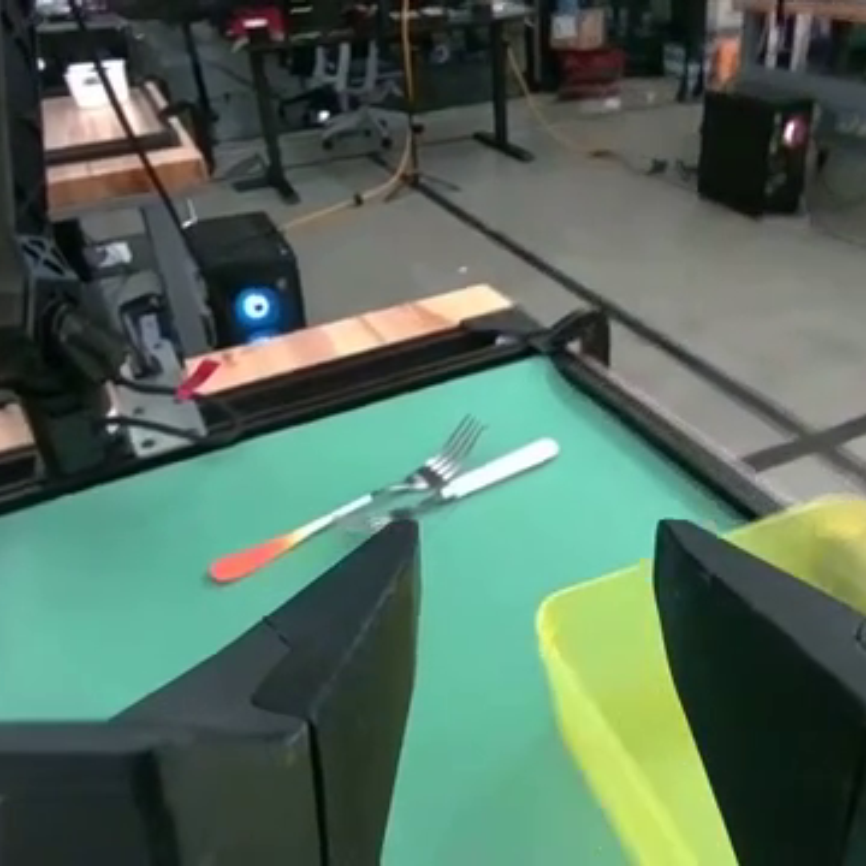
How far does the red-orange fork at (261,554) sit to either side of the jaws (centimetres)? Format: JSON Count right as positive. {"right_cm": -14.9}
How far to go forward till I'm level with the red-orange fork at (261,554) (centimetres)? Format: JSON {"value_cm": 33.3}
